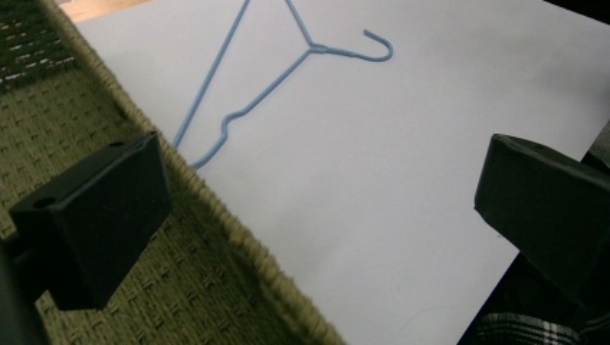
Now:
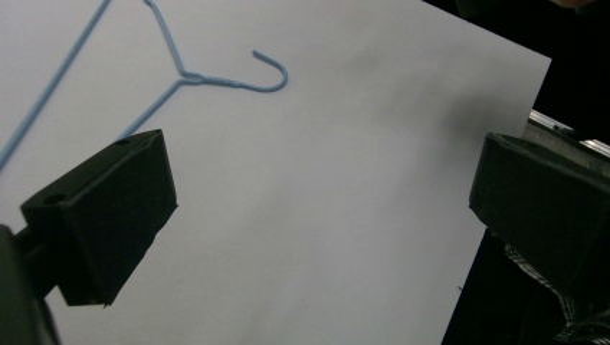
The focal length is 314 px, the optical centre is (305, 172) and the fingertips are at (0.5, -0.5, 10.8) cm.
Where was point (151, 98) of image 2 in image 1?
[289, 61]
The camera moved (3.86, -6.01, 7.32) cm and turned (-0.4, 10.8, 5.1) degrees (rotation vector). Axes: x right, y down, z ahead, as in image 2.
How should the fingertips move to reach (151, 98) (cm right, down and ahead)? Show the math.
Match in image 1: (289, 61)
Lens distortion: small
Without the rotation = (289, 61) rotated by (0.4, -10.8, -5.1) degrees = (218, 60)
Disparity in x = 218 - 151 = 67 px
Pixels from centre = 218 - 305 = -87 px
Depth = (focal length · move right - pixels from centre · move ahead) / disparity = (314 · 3.86 - (-87) · 7.32) / 67 = (1212.04 - (-636.84)) / 67 = 1848.88 / 67 = 27.6 cm
Right of the camera ≈ -13.7 cm
Down from the camera ≈ -6.6 cm
From the fingertips = (right, down, depth) - fingertips = (-13.7, -6.6, 27.6) - (0.5, -0.5, 10.8) = (-14.2, -6.1, 16.8) cm
Between the fingers? no
